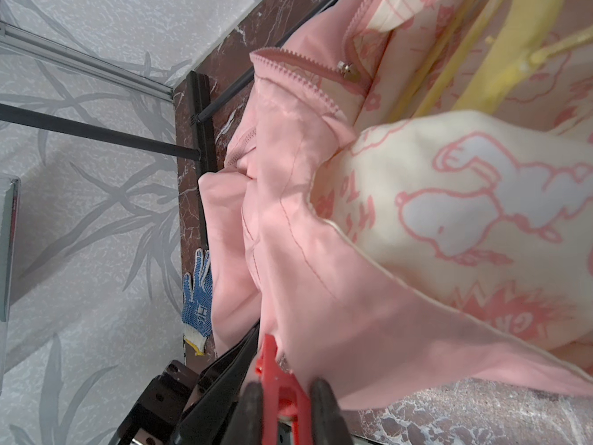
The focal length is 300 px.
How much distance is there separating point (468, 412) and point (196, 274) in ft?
1.801

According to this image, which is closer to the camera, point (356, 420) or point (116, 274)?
point (356, 420)

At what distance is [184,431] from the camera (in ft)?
0.531

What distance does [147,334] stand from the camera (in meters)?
0.734

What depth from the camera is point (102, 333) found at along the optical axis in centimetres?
66.3

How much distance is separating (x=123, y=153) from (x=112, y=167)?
0.046 m

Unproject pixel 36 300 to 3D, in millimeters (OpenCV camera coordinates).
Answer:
(-531, 148, 585)

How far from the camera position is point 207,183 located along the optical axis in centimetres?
28.2

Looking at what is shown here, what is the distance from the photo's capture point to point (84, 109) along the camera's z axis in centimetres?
70.0

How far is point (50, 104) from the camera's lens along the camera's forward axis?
651mm

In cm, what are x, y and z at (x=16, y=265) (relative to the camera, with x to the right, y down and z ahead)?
(-56.0, 8.0, 57.1)

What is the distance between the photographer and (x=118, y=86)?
0.766 m

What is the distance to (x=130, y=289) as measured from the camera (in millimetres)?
718

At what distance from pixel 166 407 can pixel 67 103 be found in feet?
2.496

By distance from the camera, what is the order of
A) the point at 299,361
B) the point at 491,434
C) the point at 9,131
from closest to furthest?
the point at 299,361, the point at 491,434, the point at 9,131

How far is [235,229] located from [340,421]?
0.667 feet

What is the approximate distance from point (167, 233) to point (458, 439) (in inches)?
29.16

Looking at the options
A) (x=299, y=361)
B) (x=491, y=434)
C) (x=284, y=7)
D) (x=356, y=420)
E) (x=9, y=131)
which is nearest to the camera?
(x=299, y=361)

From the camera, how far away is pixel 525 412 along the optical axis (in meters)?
0.299

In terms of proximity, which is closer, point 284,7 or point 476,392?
point 476,392

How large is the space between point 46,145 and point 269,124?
0.735m

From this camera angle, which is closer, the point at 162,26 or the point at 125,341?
the point at 162,26

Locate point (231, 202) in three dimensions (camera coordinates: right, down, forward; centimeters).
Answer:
(-5.9, -1.7, 26.5)
